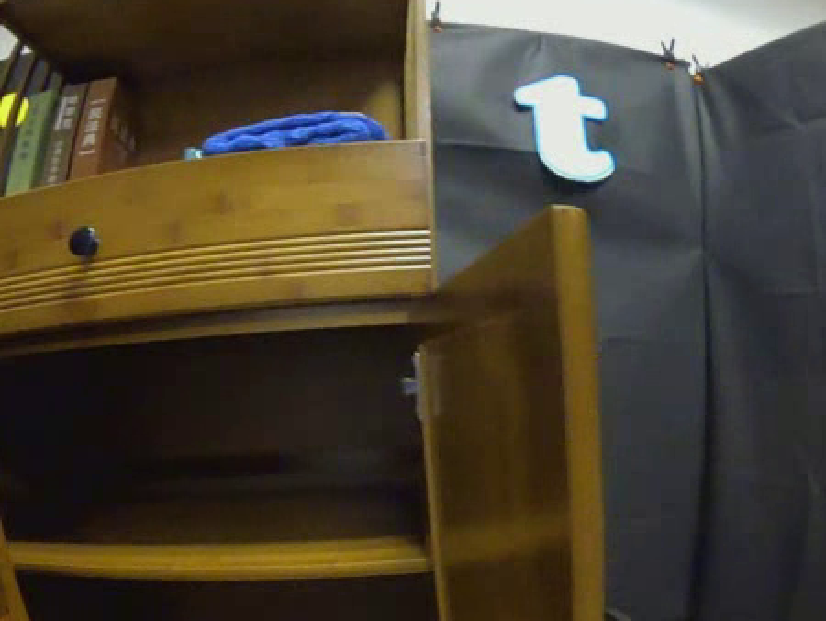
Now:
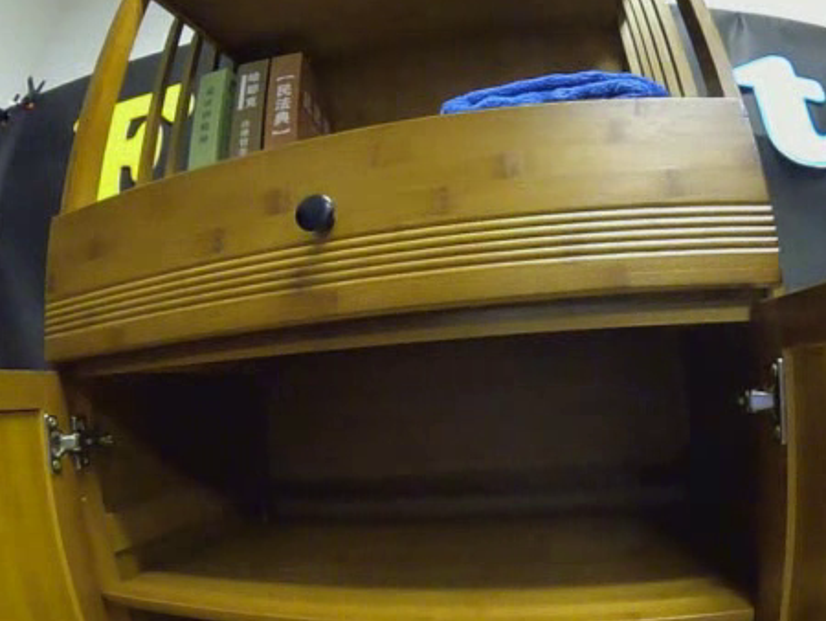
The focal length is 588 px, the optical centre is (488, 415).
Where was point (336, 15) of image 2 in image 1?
[155, 41]
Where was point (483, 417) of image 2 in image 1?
[247, 406]
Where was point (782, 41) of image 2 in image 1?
[579, 61]
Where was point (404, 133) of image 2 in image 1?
[154, 175]
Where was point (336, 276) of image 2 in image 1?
[97, 290]
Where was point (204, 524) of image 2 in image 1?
[12, 500]
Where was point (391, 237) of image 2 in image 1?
[137, 260]
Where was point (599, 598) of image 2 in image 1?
[310, 551]
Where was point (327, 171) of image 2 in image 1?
[96, 206]
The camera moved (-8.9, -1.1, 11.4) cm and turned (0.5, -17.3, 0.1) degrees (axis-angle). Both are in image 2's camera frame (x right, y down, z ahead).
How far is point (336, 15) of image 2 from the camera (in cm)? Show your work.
In image 1: (155, 41)
Lens distortion: too large to triangulate
Estimated depth ~ 59.1 cm
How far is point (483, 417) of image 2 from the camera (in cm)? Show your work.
In image 1: (247, 406)
Lens distortion: too large to triangulate
Estimated depth ~ 76.4 cm
